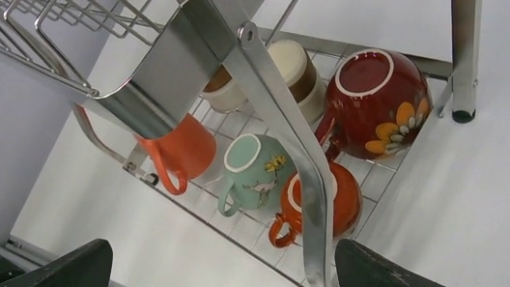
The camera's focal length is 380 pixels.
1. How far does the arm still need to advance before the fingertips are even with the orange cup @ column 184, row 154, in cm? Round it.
28 centimeters
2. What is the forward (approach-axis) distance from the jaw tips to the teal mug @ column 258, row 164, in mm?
217 millimeters
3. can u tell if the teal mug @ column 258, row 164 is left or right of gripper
right
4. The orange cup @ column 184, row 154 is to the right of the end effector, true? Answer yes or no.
no
